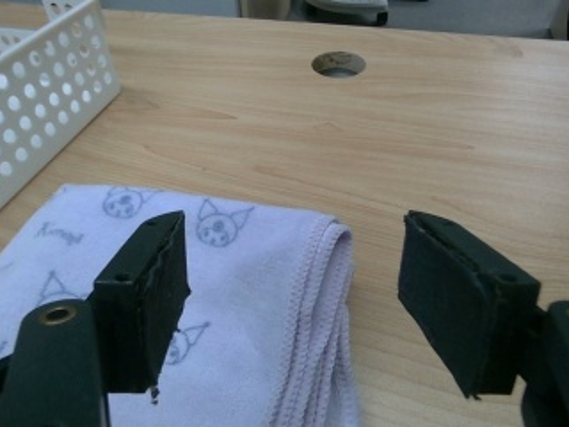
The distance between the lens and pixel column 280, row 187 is 25.3 cm.
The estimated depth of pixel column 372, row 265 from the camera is 21.2 cm.
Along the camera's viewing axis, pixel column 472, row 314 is 7.4 cm out.
